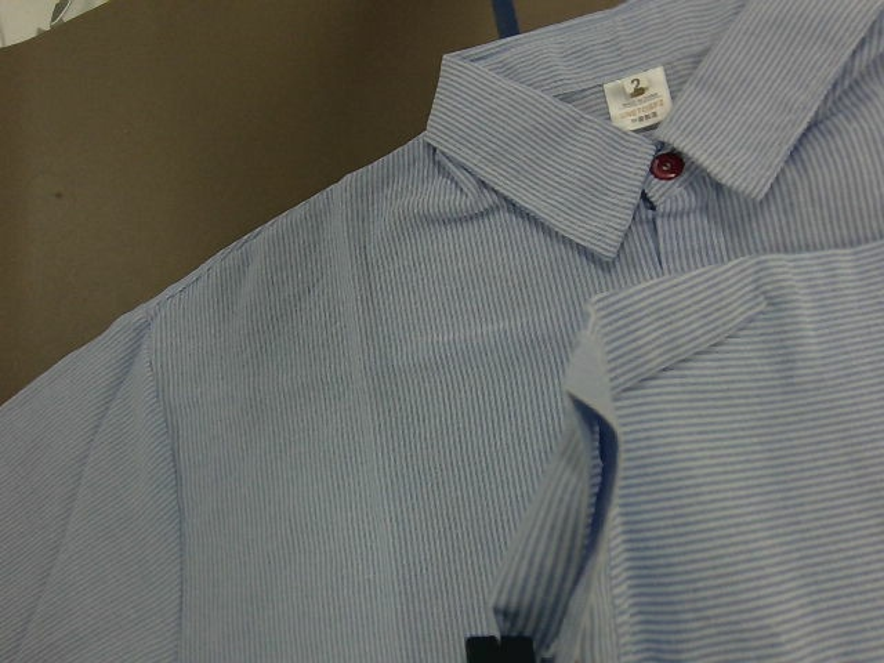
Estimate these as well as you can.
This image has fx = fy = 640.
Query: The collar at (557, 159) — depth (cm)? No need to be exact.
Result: Close to 28 cm.
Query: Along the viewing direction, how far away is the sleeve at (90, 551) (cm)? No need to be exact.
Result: The depth is 33 cm.
